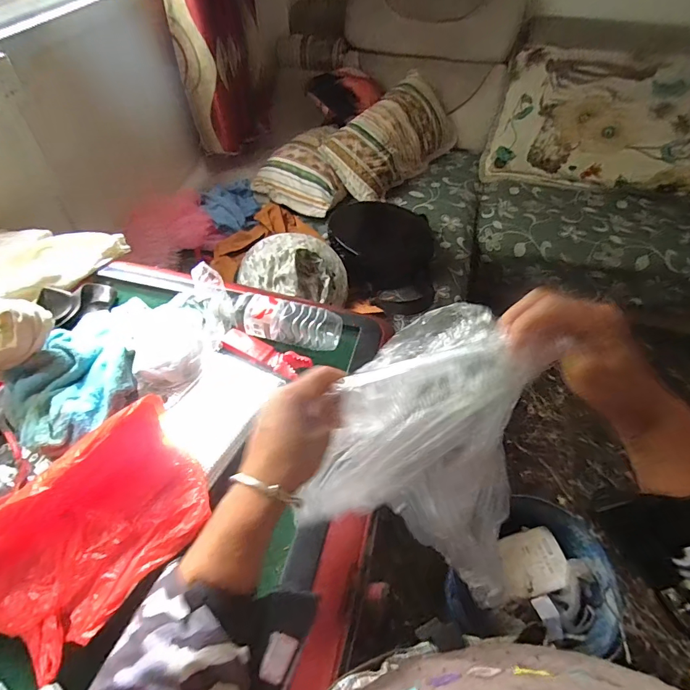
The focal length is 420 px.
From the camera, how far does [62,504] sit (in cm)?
46.3

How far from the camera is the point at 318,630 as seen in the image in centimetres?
47.7

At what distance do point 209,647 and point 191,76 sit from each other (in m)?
1.501

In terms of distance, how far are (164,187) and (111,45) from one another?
1.286 ft

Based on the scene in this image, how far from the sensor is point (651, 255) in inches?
55.66

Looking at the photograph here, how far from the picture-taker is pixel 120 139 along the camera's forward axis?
4.162ft

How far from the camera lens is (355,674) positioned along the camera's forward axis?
0.400 metres

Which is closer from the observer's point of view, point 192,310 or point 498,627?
point 192,310

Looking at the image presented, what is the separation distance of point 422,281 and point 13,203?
3.753ft

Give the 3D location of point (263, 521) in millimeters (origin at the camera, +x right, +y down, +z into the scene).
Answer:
(-55, 120, 283)

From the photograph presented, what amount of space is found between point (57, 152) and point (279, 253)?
0.698 metres

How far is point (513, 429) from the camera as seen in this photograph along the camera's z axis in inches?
57.44

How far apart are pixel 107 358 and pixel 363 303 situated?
72.6cm

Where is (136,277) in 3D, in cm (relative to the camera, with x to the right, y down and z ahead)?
(-40.3, -13.1, 80.8)

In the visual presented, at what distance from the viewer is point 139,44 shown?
118.3cm

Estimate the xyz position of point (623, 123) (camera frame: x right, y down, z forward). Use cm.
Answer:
(109.7, -87.1, 164.4)

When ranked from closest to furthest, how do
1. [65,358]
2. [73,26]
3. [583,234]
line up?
[65,358], [73,26], [583,234]

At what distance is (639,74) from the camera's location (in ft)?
5.537

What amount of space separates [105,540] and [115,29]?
4.312 feet

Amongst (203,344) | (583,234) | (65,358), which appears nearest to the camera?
(65,358)

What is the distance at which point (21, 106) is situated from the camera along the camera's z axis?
1.069 metres

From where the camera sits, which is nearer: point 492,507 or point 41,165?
point 492,507

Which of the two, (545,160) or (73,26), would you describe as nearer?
(73,26)
